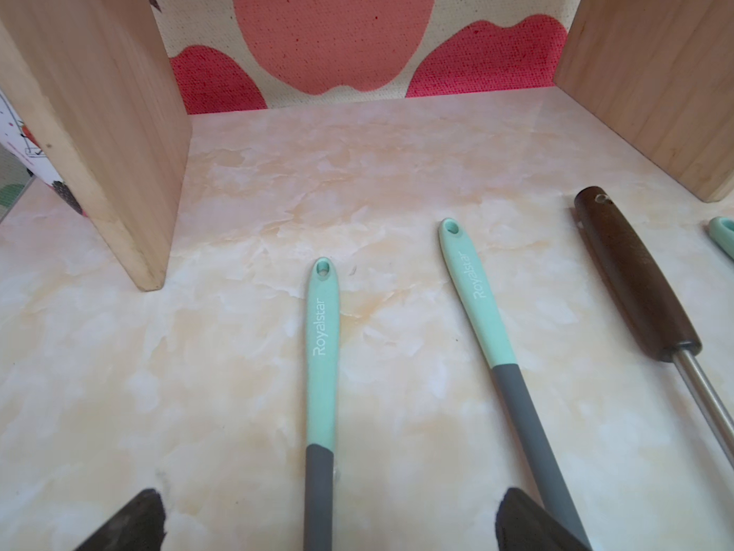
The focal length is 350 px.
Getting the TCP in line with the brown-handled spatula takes 6.3 inches to the right and 0.1 inches up.
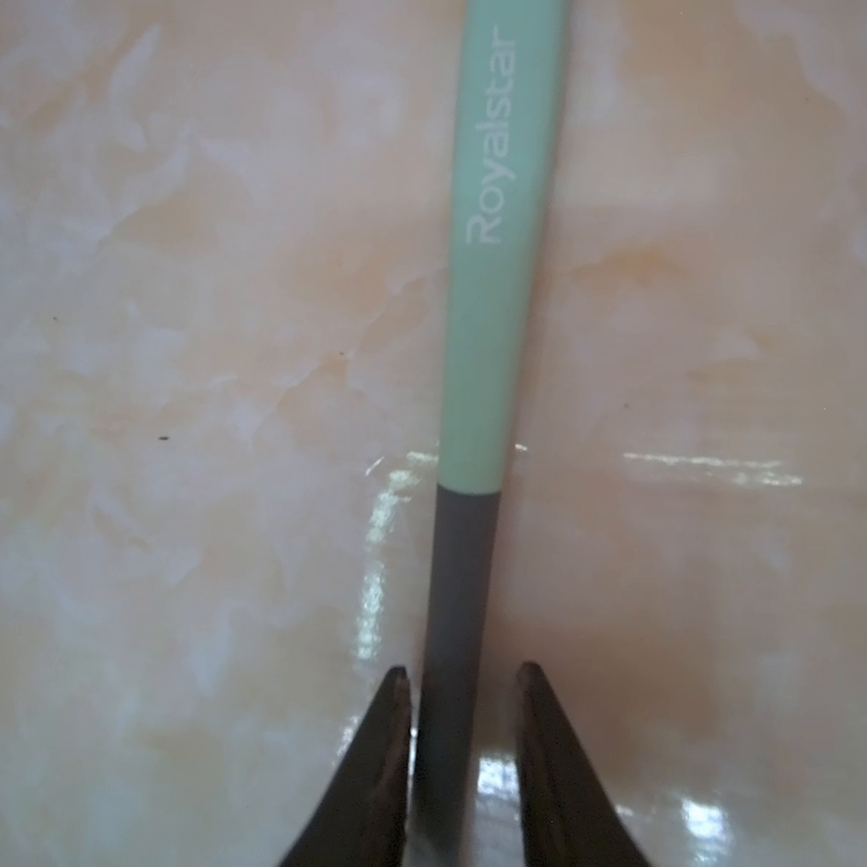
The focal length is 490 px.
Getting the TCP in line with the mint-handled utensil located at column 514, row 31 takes 0.4 inches to the right and 4.2 inches up.
